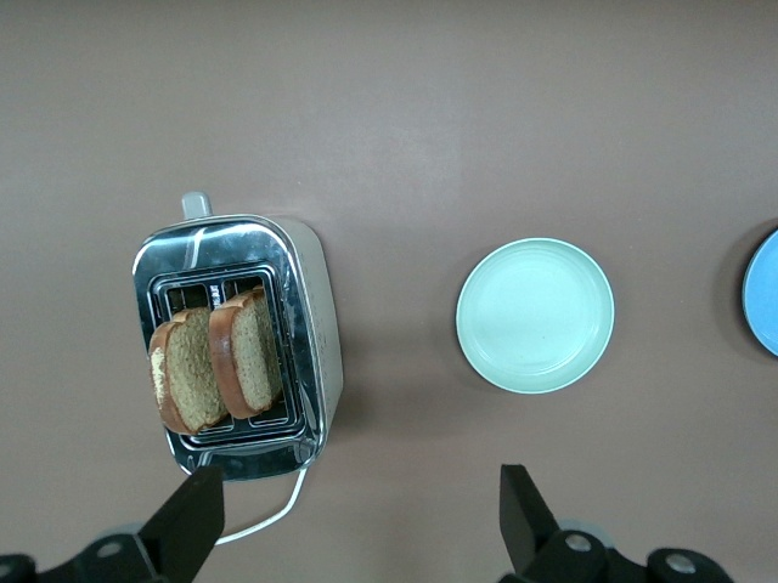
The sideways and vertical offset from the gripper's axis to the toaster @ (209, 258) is 5.9 inches left and 2.9 inches up.
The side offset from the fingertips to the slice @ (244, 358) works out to 4.6 inches left.
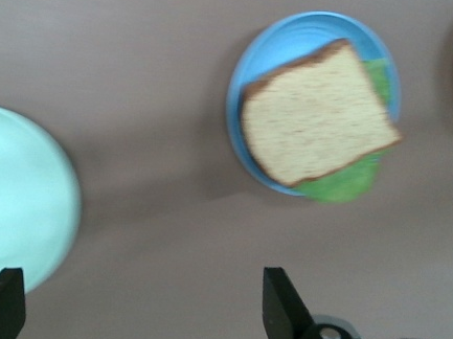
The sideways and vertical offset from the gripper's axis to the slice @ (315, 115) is 6.5 inches right and 1.8 inches up.
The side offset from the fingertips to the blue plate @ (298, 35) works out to 5.8 inches right.
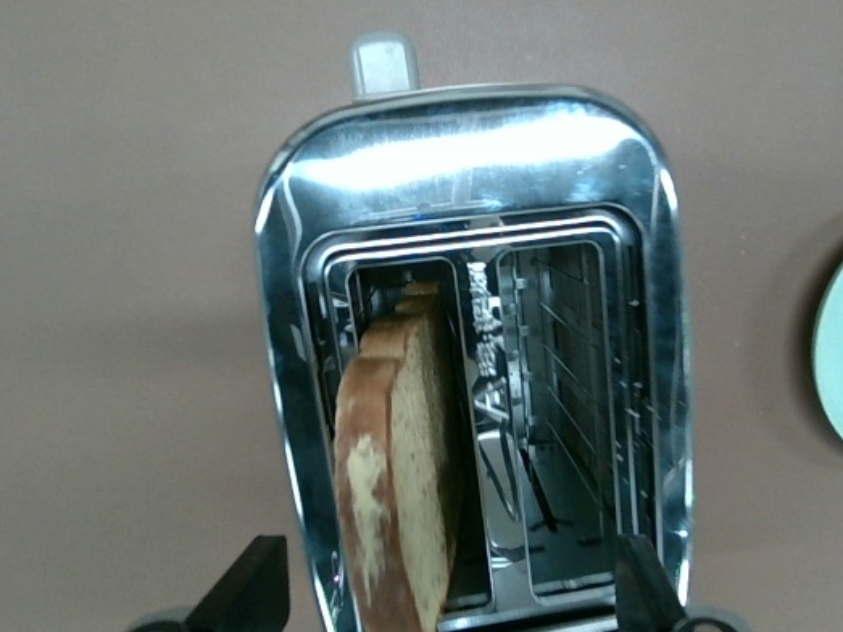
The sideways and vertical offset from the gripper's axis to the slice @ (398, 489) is 0.7 inches left and 0.4 inches up.
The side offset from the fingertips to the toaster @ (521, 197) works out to 0.8 inches right.
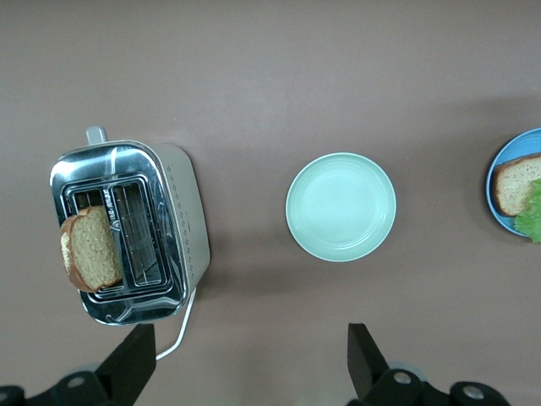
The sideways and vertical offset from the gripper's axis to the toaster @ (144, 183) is 6.2 inches left and 2.7 inches up.
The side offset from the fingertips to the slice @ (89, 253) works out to 8.8 inches left.
